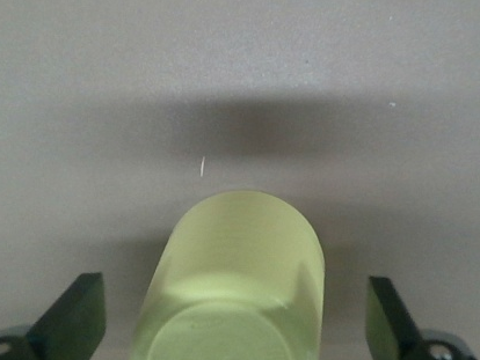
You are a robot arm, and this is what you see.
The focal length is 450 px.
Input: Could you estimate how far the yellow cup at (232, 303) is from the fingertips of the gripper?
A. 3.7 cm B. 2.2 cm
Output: A. 3.7 cm
